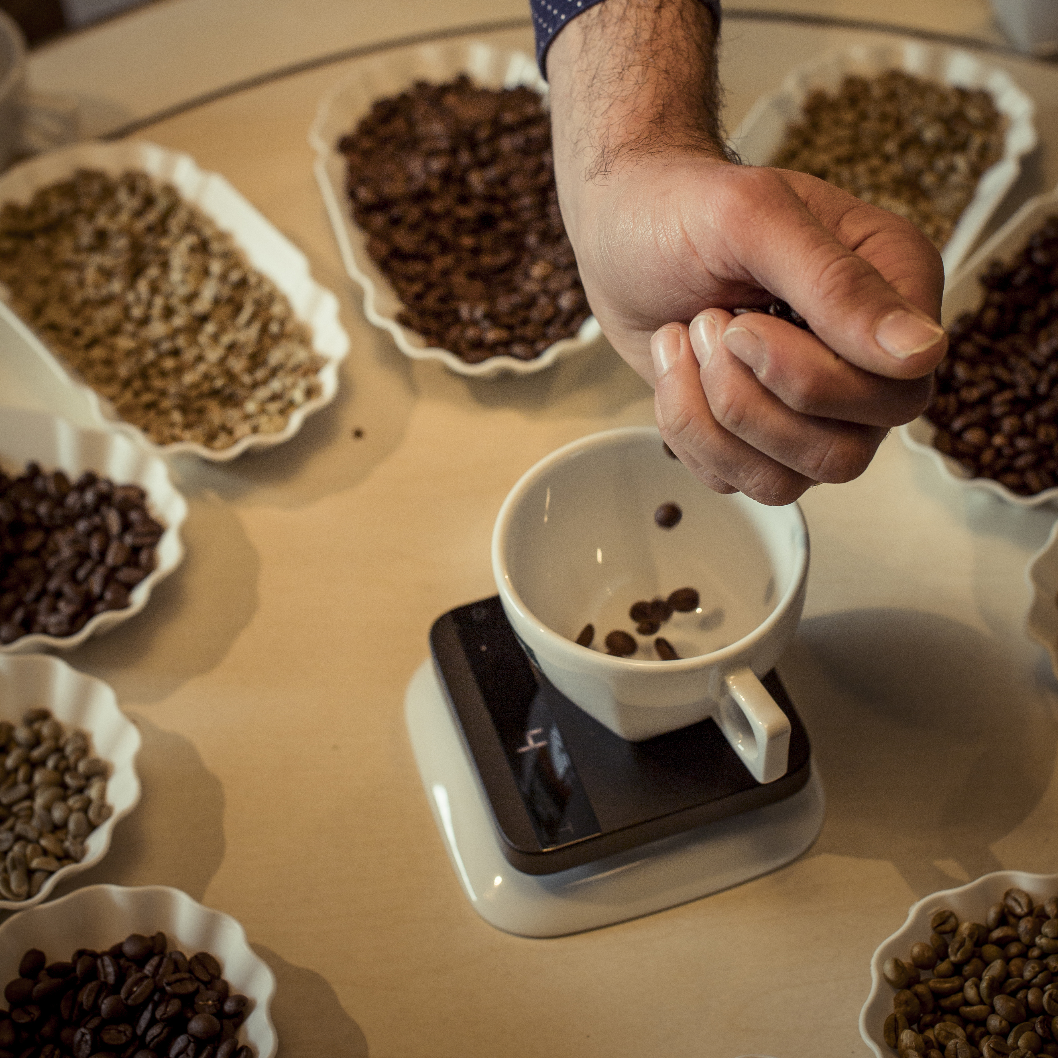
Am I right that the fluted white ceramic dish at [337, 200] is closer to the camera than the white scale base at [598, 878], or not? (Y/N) N
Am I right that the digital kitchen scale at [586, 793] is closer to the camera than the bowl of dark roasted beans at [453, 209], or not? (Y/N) Y
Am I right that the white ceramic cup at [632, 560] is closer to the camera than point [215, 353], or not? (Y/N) Y
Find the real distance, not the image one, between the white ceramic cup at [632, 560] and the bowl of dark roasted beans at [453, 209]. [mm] 225 millimeters
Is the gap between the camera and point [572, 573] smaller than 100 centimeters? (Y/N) Y
